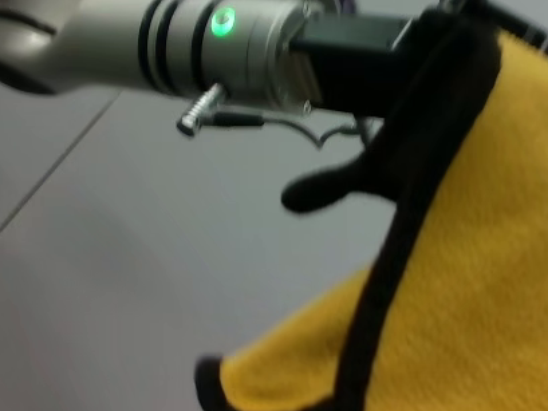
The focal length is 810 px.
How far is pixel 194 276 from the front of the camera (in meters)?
0.774

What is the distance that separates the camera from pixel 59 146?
2.324ft

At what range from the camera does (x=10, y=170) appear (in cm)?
69.7

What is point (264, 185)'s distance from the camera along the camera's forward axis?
78.4cm

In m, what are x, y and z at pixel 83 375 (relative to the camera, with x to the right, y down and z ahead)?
(-0.168, 0.151, 0.751)

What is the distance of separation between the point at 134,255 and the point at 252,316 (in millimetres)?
134

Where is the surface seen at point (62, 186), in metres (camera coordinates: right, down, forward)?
(-0.181, -0.017, 0.715)

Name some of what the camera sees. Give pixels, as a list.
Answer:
- towel (523, 285)

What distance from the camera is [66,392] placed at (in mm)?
748

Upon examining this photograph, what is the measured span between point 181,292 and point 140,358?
0.228 feet

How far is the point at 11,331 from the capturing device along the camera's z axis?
2.364ft

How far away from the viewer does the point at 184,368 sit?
0.785 m

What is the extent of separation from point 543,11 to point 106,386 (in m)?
0.587

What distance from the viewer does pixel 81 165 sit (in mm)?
718

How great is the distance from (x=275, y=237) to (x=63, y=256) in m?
0.197
